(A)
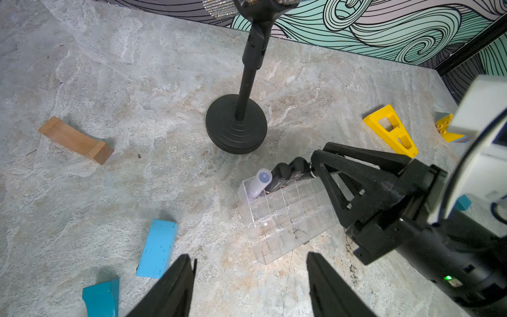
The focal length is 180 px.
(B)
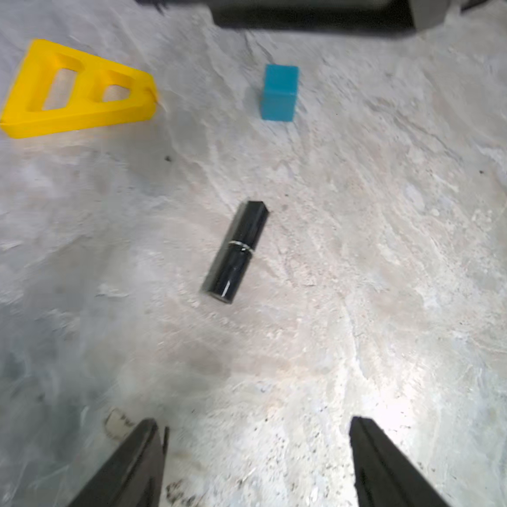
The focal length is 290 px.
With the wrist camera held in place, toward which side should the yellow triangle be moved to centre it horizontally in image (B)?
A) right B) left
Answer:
A
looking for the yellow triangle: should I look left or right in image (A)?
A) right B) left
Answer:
A
